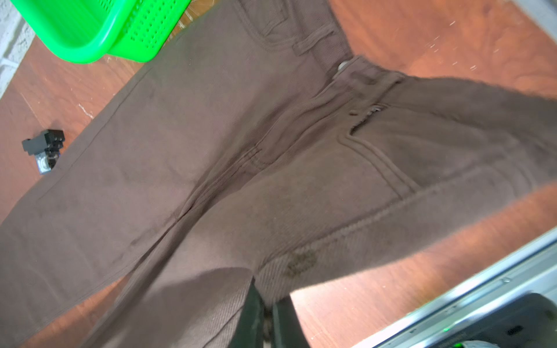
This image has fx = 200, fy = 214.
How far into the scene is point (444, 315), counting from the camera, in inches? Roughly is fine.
9

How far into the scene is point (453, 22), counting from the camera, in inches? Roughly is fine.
8

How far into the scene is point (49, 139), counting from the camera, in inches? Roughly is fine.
13

